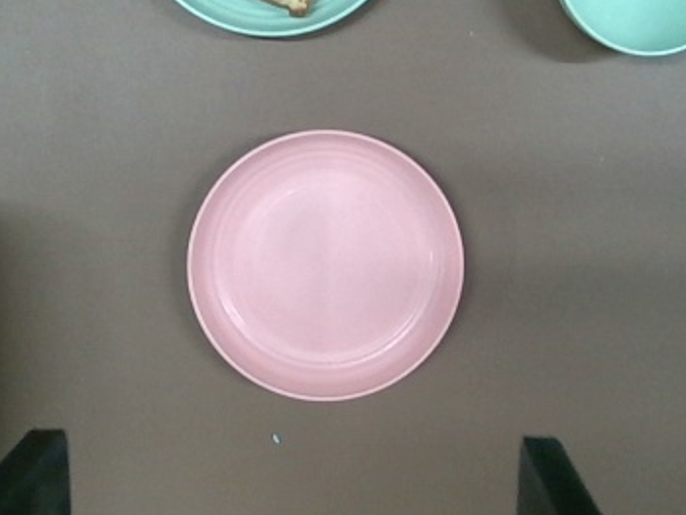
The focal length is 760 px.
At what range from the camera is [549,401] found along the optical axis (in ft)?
1.98

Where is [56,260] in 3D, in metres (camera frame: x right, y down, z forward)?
(-0.213, 0.001, 0.567)

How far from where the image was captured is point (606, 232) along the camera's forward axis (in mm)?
580

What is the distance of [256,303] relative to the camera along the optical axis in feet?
1.89

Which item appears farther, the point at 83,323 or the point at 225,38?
the point at 83,323

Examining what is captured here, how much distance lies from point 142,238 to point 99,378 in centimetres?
11.3

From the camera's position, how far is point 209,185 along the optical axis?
56.1 cm

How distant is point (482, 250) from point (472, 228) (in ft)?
0.06

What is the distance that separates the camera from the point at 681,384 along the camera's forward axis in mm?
605

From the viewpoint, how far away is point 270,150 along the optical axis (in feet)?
1.79

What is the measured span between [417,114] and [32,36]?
284 mm

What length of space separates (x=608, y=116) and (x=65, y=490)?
1.651 feet

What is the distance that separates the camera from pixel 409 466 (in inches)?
24.02

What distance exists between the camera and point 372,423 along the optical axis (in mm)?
603

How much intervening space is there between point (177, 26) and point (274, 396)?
286mm

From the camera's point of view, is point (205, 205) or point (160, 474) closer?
point (205, 205)

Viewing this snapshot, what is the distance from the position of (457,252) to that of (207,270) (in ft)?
0.60

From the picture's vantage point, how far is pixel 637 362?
601mm

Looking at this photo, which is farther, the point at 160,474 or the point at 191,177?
the point at 160,474

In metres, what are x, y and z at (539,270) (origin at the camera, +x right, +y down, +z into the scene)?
(0.150, 0.009, 0.584)

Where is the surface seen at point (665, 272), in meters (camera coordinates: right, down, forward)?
(0.248, 0.011, 0.588)
